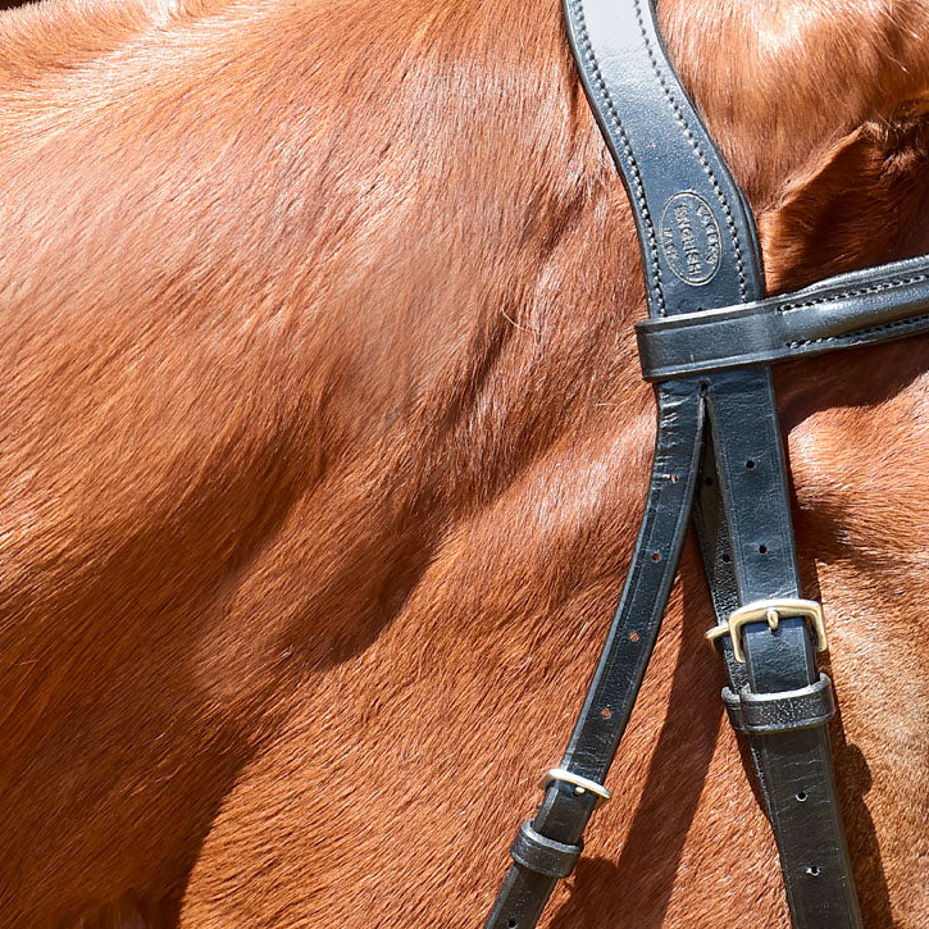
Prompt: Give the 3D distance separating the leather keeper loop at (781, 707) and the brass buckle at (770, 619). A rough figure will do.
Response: 2 centimeters.

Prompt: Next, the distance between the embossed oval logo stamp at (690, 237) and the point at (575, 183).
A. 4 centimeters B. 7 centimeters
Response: A

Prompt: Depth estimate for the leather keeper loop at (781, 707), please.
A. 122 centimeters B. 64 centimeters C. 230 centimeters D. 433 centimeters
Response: B

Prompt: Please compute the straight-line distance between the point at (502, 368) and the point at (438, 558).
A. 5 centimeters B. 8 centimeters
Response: A

